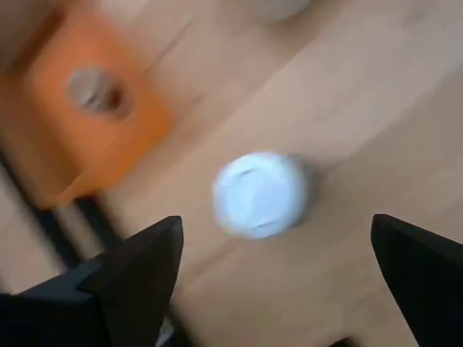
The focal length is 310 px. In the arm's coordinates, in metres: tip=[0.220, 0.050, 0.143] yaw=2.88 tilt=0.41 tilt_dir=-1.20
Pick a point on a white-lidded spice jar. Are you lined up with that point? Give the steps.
White-lidded spice jar: at (259, 194)
Going straight down, the gripper lands at: (289, 212)
Gap right in the image ≈ -0.015 m
Gap up in the image ≈ 0.009 m
Image right, in the arm's axes = (cos(yaw), sin(yaw)) = (cos(2.88), sin(2.88)) = (-0.966, 0.259)
Image up, in the arm's axes = (-sin(yaw), cos(yaw)) = (-0.259, -0.966)
Move = gap right · image right + gap up · image up = -0.015 · (-0.966, 0.259) + 0.009 · (-0.259, -0.966) = (0.012, -0.013) m
New position = tip + move = (0.220, 0.050) + (0.012, -0.013) = (0.232, 0.037) m
Length of the move = √(0.012² + (-0.013)²) = 0.018 m
Lined up (within 0.02 m)? 0.018 < 0.02, so yes
